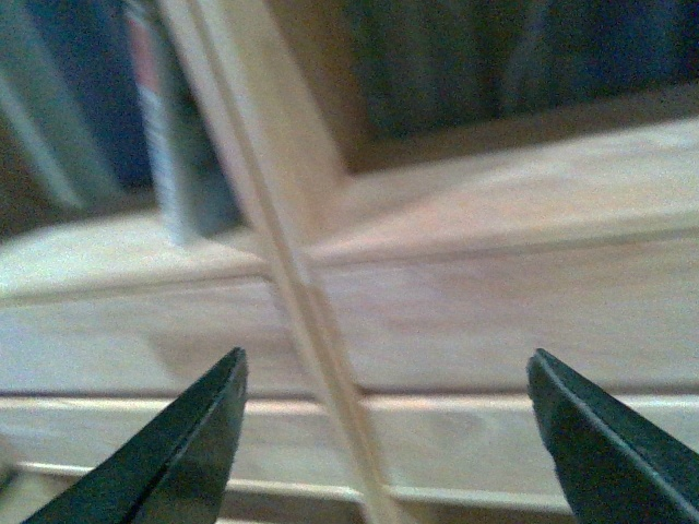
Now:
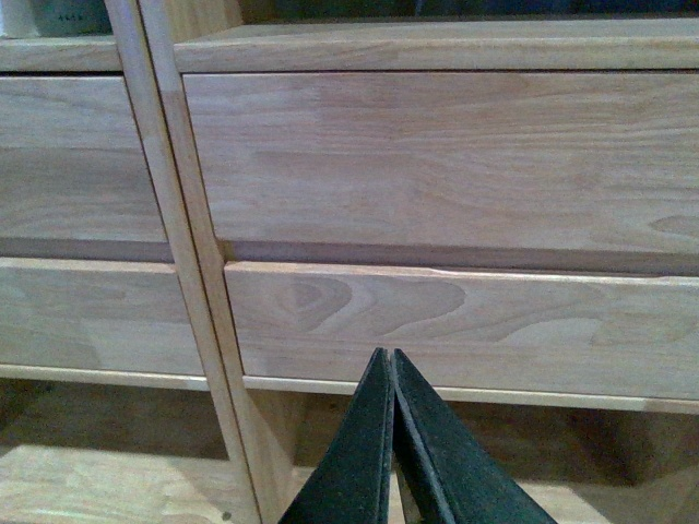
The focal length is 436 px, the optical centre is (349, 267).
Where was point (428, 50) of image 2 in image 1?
[533, 234]
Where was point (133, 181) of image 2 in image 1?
[283, 349]
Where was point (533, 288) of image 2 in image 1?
[679, 414]
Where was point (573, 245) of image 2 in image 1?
out of view
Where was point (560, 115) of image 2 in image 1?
[682, 268]
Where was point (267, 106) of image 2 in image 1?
[389, 289]
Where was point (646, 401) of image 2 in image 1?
out of view
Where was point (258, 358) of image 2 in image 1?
[401, 474]
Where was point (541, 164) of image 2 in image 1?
[667, 310]
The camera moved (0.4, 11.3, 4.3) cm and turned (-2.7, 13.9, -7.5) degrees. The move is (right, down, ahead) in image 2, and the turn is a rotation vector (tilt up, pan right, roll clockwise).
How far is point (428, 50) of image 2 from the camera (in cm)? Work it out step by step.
Same point in image 1: (533, 234)
Lens distortion: small
With the camera's turn undone = (533, 234) rotated by (2.7, -13.9, 7.5) degrees = (422, 232)
Shift in y = 232 − 50 = 182 px
Pixels from centre = 232 − 267 = -35 px
Depth = (focal length × move down − pixels from centre × move ahead) / shift = (436 × 11.3 − (-35) × 4.3) / 182 = (4926.8 − (-150.5)) / 182 = 5077.3 / 182 = 27.9 cm
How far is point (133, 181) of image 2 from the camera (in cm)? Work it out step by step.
Same point in image 1: (283, 349)
Lens distortion: small
With the camera's turn undone = (283, 349) rotated by (2.7, -13.9, 7.5) degrees = (160, 316)
Shift in y = 316 − 181 = 135 px
Pixels from centre = 316 − 267 = 49 px
Depth = (focal length × move down − pixels from centre × move ahead) / shift = (436 × 11.3 − 49 × 4.3) / 135 = (4926.8 − 210.7) / 135 = 4716.1 / 135 = 34.9 cm
